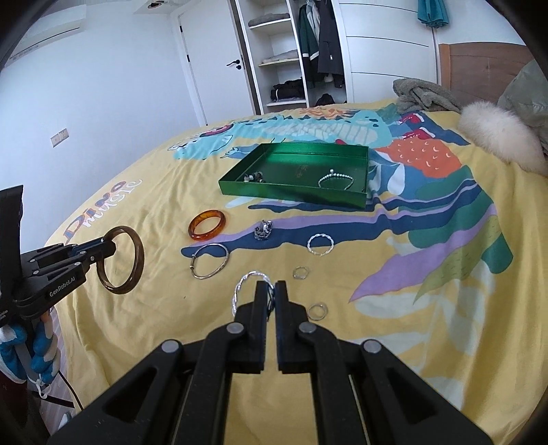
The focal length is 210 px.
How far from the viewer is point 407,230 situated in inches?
10.50

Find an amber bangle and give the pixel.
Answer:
(207, 225)

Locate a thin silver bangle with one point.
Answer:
[209,262]

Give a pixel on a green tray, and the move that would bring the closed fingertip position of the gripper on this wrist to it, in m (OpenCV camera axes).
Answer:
(291, 193), offset (0.036, -0.102, 0.246)

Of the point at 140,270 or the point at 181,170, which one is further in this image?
the point at 181,170

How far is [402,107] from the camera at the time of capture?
24.12 inches

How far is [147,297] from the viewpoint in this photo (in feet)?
0.921

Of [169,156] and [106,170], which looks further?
[106,170]

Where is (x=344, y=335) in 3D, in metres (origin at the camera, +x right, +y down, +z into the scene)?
(0.076, 0.110, 0.190)

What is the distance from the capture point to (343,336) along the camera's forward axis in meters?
0.190

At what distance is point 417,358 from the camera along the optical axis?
14.4cm

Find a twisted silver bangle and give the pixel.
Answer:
(240, 291)

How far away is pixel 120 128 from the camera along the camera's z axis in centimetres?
143.2

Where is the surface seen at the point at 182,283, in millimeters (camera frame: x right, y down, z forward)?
(-136, 82, 294)

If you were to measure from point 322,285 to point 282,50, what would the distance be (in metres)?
2.226

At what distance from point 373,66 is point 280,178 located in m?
1.370

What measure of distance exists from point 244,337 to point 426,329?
20.7cm

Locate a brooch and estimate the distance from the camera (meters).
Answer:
[263, 230], 0.331 meters

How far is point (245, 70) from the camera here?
161.2 centimetres

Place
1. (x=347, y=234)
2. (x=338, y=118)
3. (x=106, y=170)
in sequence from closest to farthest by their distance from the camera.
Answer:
(x=347, y=234) < (x=338, y=118) < (x=106, y=170)

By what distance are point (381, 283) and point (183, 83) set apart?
2.845 metres

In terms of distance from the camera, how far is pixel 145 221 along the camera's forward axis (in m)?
0.441
